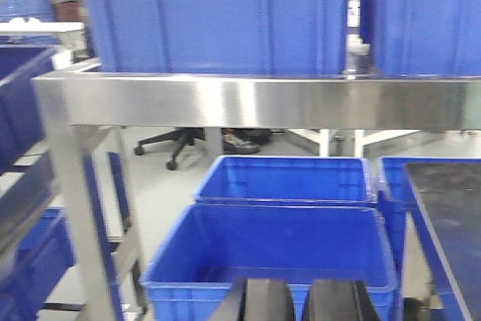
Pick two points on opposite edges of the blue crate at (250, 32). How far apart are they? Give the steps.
Real size ≈ 31.9 cm
Edge pixels: (92, 32), (345, 32)
Size in pixels = 345 - 92 = 253 px
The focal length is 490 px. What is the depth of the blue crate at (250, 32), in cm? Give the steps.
Distance = focal length × real size / size in pixels = 490 × 31.9 / 253 = 61.8 cm
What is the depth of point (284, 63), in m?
0.617
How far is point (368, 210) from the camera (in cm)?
109.6
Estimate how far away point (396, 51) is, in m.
0.616
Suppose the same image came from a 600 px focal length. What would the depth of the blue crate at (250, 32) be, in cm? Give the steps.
Distance = focal length × real size / size in pixels = 600 × 31.9 / 253 = 75.7 cm
